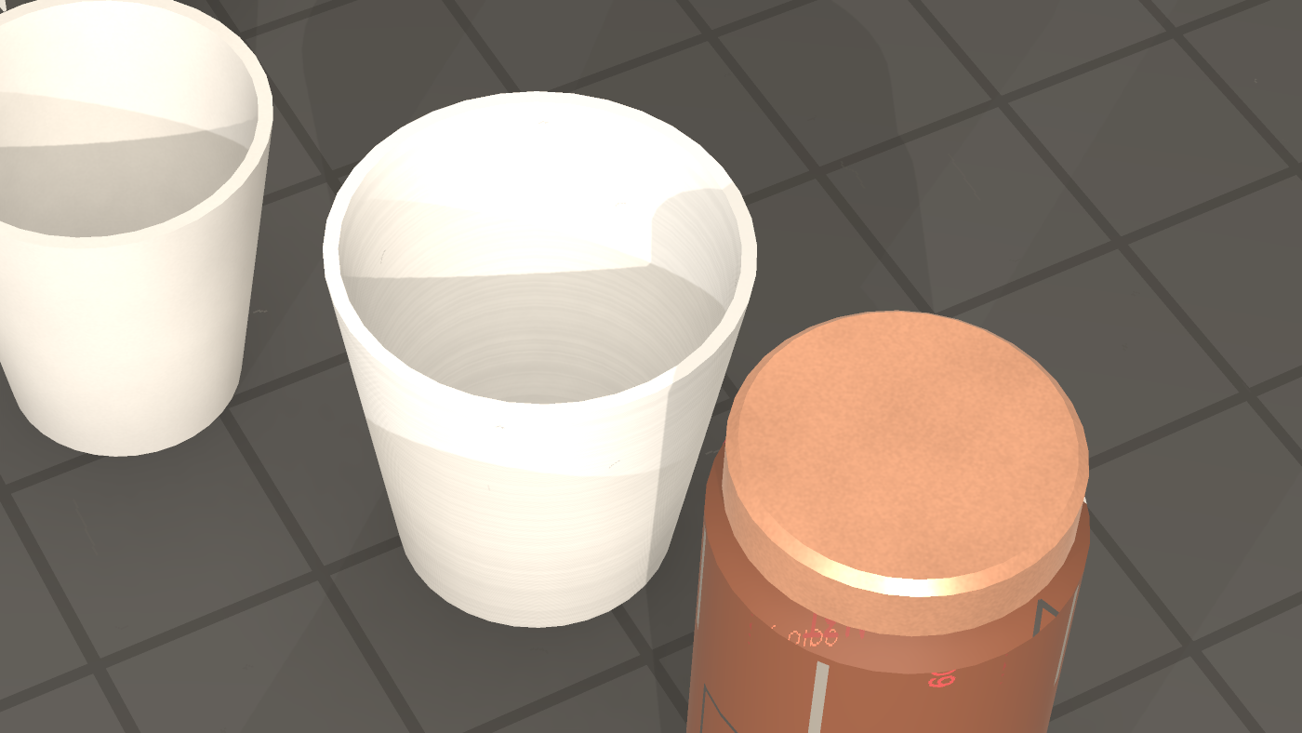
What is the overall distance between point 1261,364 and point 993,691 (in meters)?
0.210

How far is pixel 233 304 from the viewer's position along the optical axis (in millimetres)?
702

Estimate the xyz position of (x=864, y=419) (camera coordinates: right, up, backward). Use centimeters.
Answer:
(3.6, -0.9, -56.3)

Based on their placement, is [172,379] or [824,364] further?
[172,379]

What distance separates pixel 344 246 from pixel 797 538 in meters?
0.147

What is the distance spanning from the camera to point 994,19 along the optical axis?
820 mm

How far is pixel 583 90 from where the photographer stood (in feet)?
2.622

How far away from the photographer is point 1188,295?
76.5 cm

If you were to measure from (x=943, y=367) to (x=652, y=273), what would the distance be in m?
0.136

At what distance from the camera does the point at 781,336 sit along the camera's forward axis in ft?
2.469

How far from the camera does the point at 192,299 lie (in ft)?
2.246

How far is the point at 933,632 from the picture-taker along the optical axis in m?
0.550

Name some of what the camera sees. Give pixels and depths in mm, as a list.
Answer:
- cup (544, 310): 714 mm

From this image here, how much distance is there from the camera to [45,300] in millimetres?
674

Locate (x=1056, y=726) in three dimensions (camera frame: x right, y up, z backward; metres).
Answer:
(0.083, -0.074, -0.689)

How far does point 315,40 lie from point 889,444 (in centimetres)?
28.9

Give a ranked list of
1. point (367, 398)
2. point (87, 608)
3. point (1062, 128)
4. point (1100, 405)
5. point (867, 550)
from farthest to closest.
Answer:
point (1062, 128)
point (1100, 405)
point (87, 608)
point (367, 398)
point (867, 550)

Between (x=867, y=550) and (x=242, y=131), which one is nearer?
(x=867, y=550)
